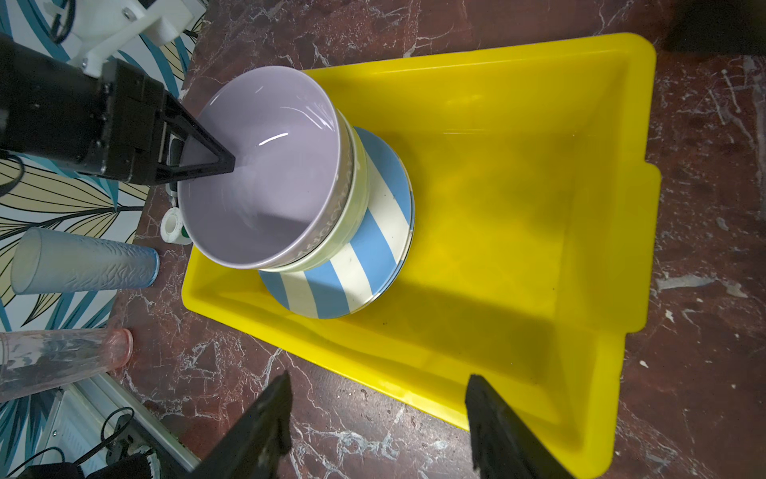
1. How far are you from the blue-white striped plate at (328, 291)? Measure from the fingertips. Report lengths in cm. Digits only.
19.4
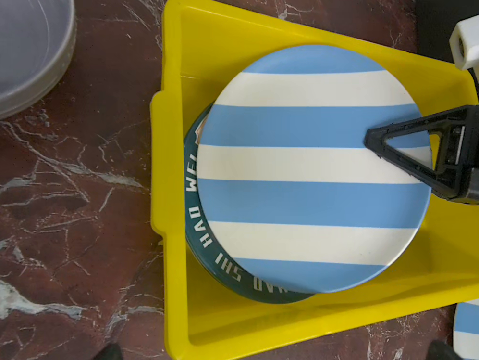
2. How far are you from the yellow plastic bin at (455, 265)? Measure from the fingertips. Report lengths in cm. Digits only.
38.2
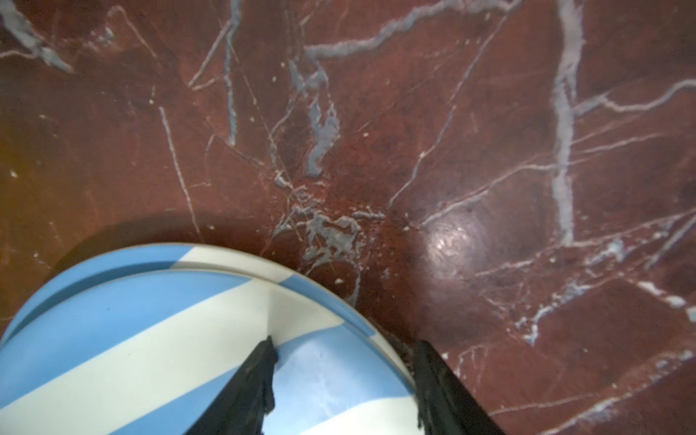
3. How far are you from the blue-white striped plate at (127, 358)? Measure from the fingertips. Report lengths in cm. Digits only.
8.9
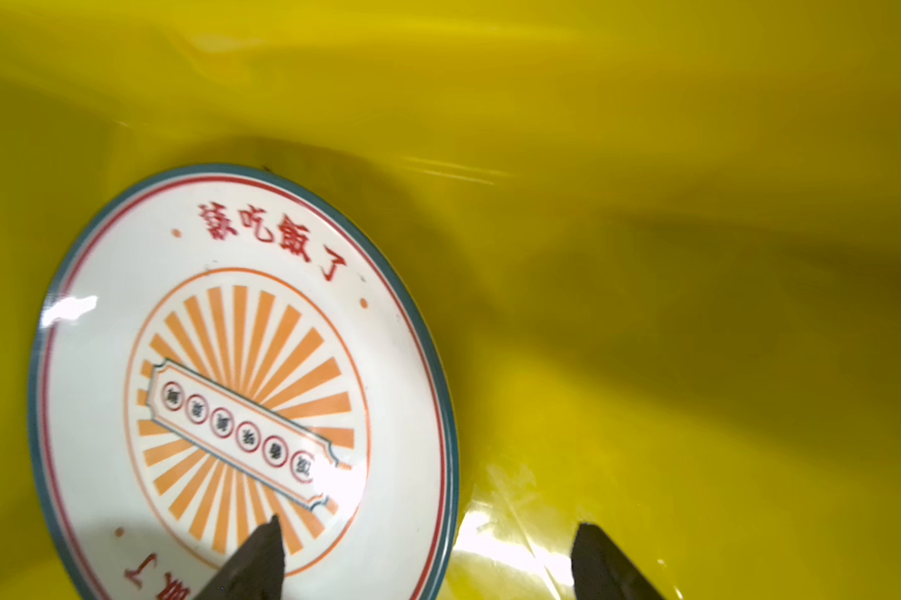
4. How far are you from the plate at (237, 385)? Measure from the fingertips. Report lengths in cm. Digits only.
11.6
